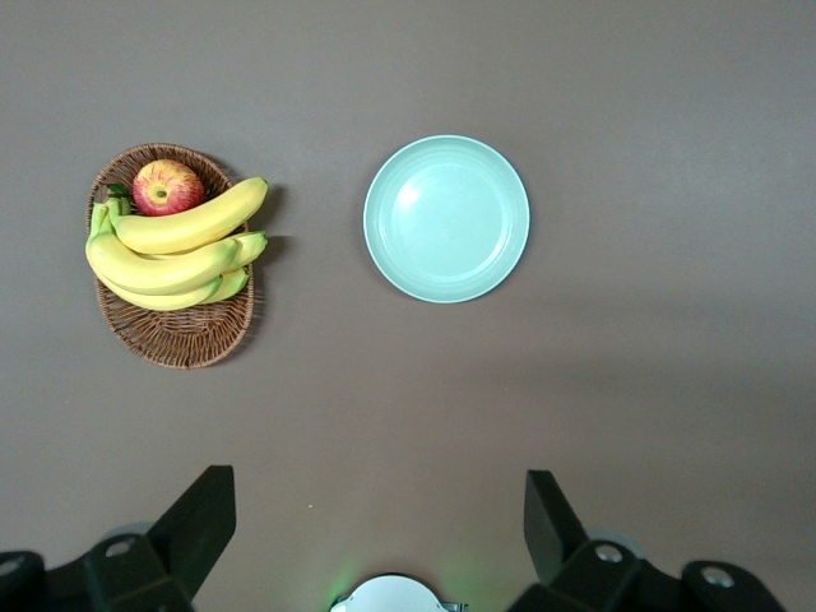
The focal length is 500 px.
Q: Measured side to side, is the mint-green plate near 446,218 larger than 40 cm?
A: no
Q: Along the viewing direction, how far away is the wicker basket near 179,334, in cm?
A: 65.4 cm
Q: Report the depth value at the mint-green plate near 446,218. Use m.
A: 0.611 m
